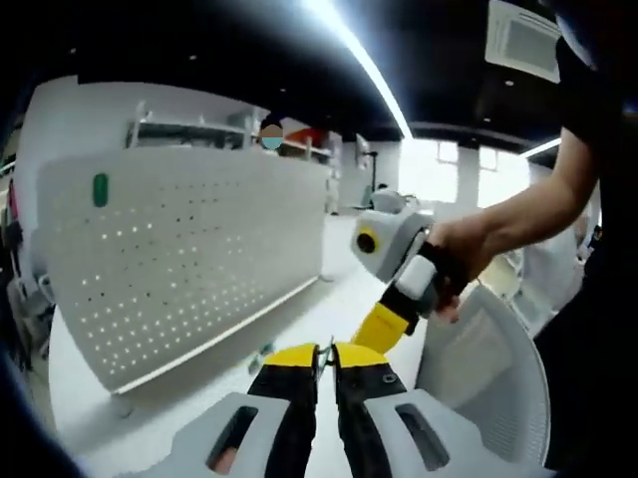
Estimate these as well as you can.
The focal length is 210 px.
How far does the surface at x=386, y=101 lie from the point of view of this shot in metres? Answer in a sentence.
The z-distance from the camera to the surface at x=386, y=101 is 2.86 metres.
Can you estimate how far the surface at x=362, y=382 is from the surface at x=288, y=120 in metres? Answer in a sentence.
The direct distance between the surface at x=288, y=120 and the surface at x=362, y=382 works out to 4.58 metres.
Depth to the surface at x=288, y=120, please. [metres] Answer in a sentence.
The image puts the surface at x=288, y=120 at a depth of 3.79 metres.
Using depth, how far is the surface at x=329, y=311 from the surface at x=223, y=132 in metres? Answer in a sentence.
Between the surface at x=329, y=311 and the surface at x=223, y=132, the distance is 2.65 metres.
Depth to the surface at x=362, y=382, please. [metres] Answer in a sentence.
The range from the camera to the surface at x=362, y=382 is 0.06 metres.
